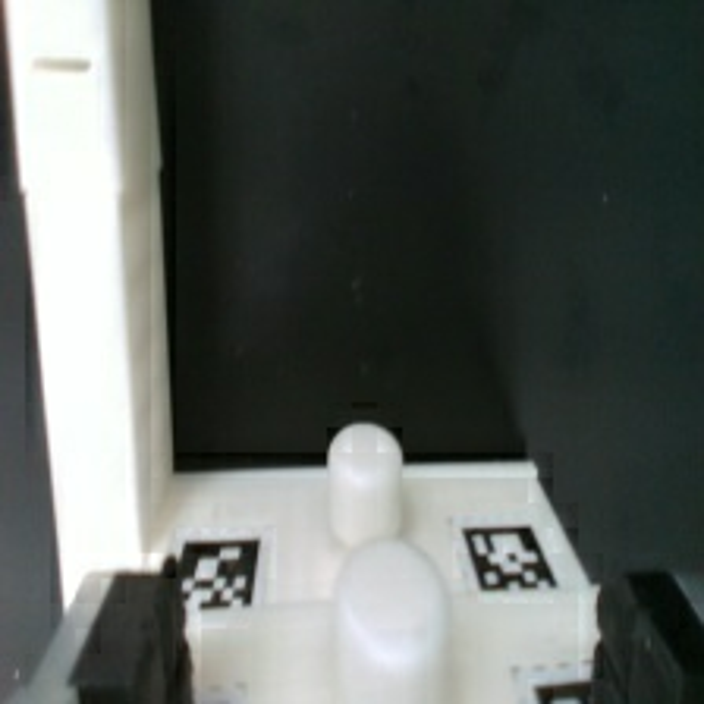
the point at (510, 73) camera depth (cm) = 13.9
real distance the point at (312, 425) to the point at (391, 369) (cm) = 2.6
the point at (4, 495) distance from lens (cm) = 14.9
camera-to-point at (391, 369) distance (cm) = 15.2
